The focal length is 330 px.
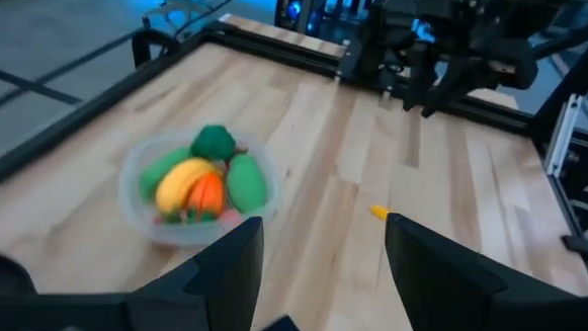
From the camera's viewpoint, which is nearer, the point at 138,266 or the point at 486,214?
the point at 138,266

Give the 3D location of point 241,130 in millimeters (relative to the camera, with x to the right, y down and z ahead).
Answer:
(-85, -57, 533)

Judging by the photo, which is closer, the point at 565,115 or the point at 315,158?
the point at 315,158

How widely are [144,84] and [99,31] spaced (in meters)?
2.56

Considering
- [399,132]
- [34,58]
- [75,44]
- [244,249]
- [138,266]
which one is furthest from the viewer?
[75,44]

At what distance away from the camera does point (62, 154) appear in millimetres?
429

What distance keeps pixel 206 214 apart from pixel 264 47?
0.51 metres

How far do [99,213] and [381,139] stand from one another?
0.44m

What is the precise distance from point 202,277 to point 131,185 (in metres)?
0.34

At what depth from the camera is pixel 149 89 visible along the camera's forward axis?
57.2cm

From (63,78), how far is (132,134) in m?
2.05

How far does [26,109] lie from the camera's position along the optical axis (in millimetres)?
1777

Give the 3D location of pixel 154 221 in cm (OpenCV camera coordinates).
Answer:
(-15.0, 6.0, 35.0)

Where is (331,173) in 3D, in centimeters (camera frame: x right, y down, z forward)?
(5.6, 1.2, 49.1)

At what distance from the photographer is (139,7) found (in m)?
3.09

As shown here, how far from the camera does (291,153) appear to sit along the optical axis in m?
0.51

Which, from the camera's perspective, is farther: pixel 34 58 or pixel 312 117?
pixel 34 58

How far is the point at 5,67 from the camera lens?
2.04 m

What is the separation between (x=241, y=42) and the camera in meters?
0.75

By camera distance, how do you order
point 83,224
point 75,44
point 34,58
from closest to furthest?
point 83,224
point 34,58
point 75,44

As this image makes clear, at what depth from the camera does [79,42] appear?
2.44 meters

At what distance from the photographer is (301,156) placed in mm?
508

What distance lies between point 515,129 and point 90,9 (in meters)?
3.40
